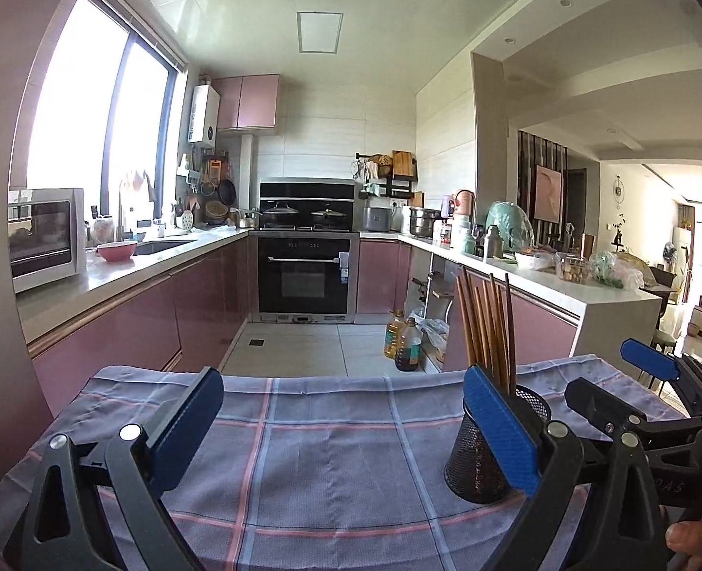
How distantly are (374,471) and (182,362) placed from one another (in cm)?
107.3

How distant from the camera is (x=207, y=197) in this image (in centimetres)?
249.2

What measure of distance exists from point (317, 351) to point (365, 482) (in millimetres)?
1881

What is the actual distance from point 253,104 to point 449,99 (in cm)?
173.2

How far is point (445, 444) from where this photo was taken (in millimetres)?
308

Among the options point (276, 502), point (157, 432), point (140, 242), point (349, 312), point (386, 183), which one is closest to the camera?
point (157, 432)

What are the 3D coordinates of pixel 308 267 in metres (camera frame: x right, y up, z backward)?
(-0.348, 0.151, -2.456)

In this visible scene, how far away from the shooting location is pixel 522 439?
0.069 m

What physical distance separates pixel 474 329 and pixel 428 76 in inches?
111.08

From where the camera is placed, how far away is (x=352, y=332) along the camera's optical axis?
246.6 cm

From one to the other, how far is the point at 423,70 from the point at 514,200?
1.952 metres

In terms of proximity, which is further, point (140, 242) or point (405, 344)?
point (405, 344)

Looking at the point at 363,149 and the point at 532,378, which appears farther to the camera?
the point at 363,149

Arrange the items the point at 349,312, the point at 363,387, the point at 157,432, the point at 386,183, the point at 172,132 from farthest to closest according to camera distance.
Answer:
the point at 386,183 → the point at 349,312 → the point at 172,132 → the point at 363,387 → the point at 157,432

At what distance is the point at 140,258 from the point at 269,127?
201.8cm

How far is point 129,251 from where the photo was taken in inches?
34.73

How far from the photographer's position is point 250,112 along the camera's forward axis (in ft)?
7.593

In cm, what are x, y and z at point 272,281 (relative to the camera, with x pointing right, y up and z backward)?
(-65.3, 3.0, -244.5)

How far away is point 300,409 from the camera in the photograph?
1.186 feet

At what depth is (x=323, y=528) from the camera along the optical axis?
194 millimetres

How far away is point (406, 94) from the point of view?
8.889ft

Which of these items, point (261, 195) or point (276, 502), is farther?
point (261, 195)

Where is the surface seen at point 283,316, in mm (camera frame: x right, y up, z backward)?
(-578, -271, -2535)
